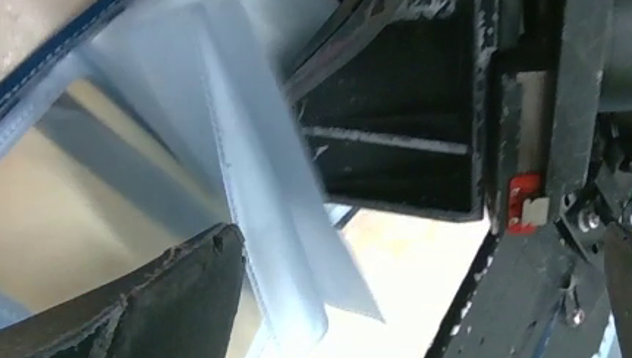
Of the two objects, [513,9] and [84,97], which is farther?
[84,97]

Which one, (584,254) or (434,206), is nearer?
(434,206)

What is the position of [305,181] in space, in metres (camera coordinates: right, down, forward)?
(-0.002, 0.001, 0.181)

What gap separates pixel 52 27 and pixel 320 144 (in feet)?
0.254

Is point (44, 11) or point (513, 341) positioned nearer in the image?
point (44, 11)

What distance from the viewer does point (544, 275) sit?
0.324m

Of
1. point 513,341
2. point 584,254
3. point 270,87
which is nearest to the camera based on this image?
point 270,87

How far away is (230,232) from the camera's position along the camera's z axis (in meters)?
0.149

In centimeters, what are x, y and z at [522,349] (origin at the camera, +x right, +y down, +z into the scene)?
(10.4, 8.6, 30.7)

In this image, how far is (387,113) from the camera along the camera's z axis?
17.2 cm

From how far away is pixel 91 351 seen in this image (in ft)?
0.296

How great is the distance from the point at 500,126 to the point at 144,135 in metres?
0.097

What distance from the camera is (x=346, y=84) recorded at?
16.8 centimetres

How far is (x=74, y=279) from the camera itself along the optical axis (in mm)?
176

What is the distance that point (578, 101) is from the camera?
0.450 feet

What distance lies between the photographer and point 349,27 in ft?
0.516

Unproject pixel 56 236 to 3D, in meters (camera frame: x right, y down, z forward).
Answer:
(-0.064, 0.014, 0.173)

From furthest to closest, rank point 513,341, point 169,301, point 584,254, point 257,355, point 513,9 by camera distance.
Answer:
point 584,254, point 513,341, point 257,355, point 513,9, point 169,301

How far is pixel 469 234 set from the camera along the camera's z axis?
0.291 metres

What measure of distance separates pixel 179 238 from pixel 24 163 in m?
0.043

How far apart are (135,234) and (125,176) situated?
0.62 inches
